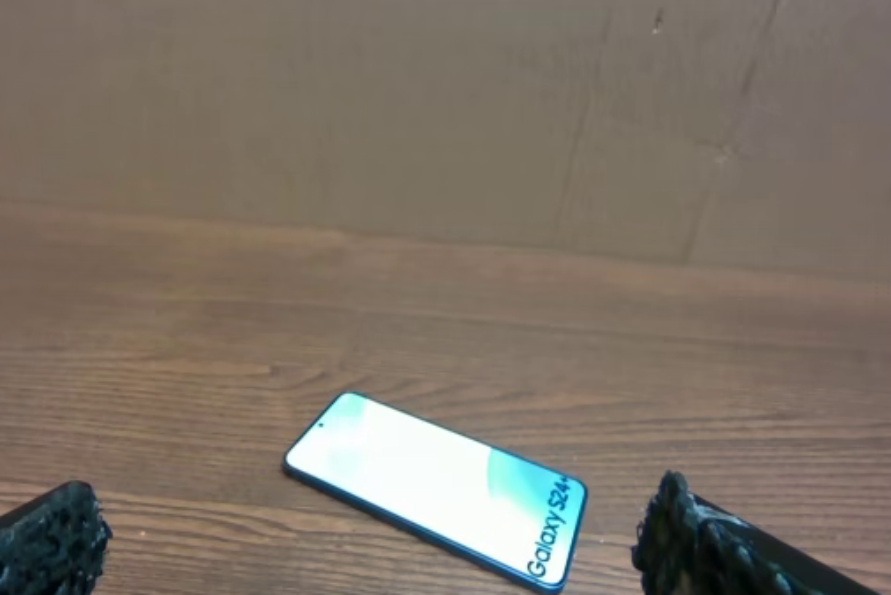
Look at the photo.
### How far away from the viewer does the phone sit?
Roughly 30.1 cm.

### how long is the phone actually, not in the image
Roughly 15.8 cm.

